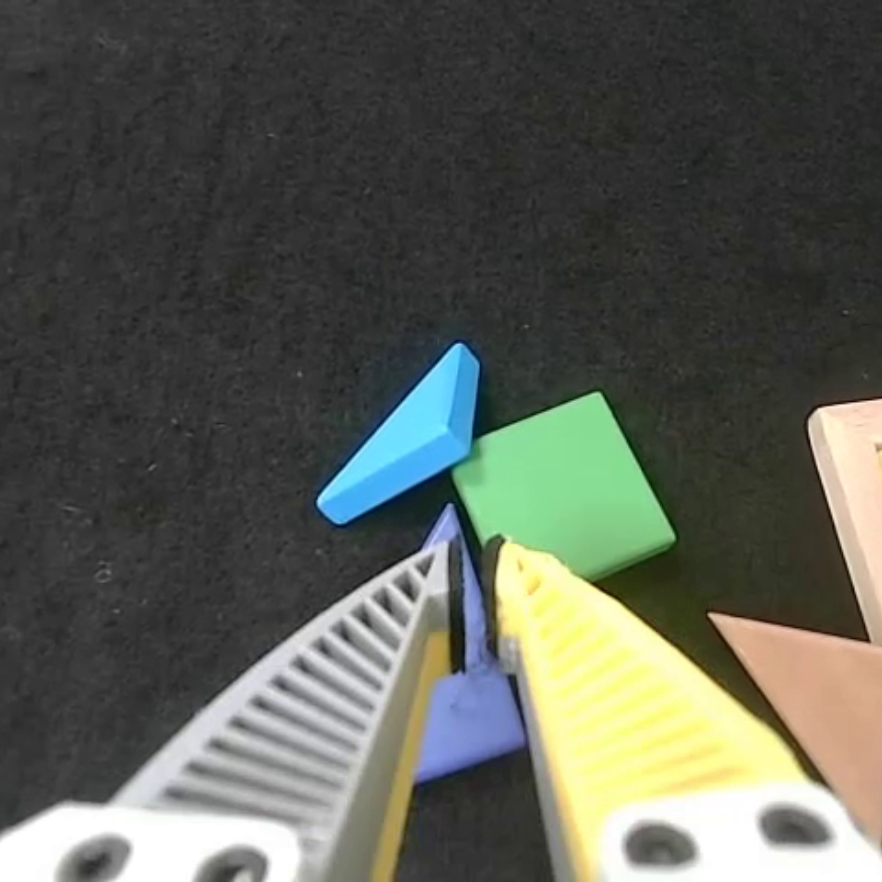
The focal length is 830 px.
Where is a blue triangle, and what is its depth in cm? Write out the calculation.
Position in the image: (405, 441)
Endpoints: (351, 521), (478, 380)
Size in the image = √((478 - 351)² + (521 - 380)²) = 190 px
True size ≈ 4.0 cm
Distance = focal length × true size / size in the image = 830 × 4.0 / 190 = 17.5 cm
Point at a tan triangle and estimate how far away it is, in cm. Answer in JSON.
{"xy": [818, 689], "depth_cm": 15.6}
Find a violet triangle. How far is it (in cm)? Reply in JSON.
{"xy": [469, 717], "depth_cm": 14.9}
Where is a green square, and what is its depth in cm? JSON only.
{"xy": [561, 482], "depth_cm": 16.8}
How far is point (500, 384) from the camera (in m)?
0.188
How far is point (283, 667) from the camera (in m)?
0.100
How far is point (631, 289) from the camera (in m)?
0.198
